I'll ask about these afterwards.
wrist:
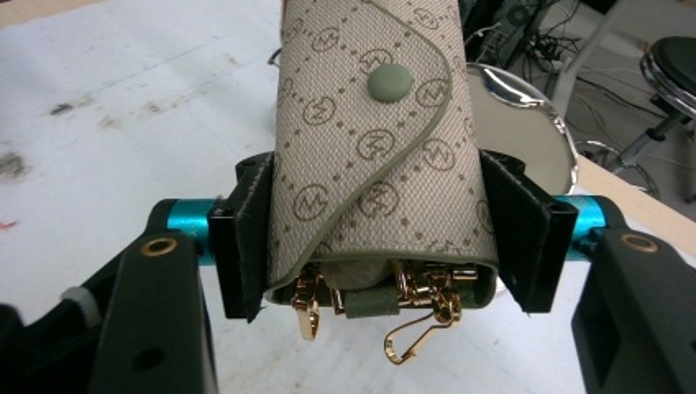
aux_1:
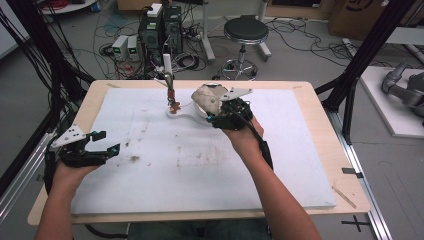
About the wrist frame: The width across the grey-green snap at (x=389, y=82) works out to 0.5 inches.
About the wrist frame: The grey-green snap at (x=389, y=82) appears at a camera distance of 3.6 inches.
